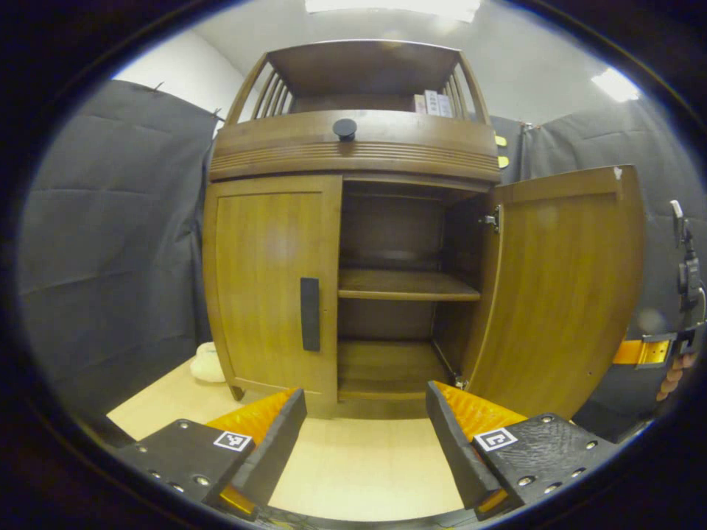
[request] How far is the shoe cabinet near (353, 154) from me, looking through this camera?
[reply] Looks like 38.7 cm.
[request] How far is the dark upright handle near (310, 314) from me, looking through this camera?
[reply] Looks like 40.2 cm.
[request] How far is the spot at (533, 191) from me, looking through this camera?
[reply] Looks like 24.7 cm.
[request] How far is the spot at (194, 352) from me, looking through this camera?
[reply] Looks like 105.1 cm.
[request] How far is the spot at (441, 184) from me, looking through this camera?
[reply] Looks like 38.8 cm.
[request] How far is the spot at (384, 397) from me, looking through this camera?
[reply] Looks like 48.1 cm.
